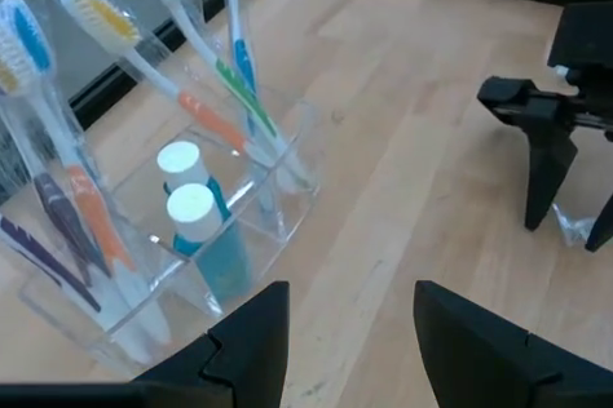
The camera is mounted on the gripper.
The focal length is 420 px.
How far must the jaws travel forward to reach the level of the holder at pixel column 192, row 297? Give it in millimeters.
Estimated 105 mm.
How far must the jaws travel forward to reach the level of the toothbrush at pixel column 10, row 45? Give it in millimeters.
Estimated 76 mm.
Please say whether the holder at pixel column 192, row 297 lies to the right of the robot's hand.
Nope.
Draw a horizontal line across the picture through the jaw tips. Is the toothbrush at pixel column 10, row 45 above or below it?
The toothbrush at pixel column 10, row 45 appears above the jaw tips in the picture.
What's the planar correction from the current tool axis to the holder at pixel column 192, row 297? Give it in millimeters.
You'd move 76 mm left and 62 mm down.
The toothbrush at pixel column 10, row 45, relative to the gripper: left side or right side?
Left!
